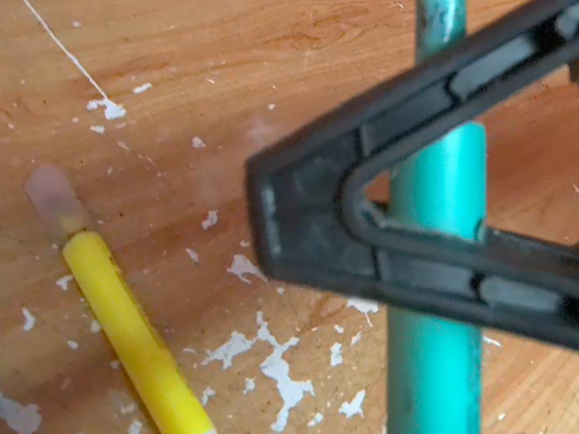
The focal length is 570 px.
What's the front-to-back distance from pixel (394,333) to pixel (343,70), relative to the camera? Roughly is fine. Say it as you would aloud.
Twenty-nine centimetres

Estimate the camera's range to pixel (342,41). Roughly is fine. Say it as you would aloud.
Forty centimetres

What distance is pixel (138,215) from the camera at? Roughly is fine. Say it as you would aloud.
Twenty-nine centimetres

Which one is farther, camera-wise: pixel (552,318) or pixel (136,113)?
Pixel (136,113)

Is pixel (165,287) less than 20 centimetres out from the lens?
No

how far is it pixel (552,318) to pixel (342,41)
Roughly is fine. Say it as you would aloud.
Thirty-five centimetres

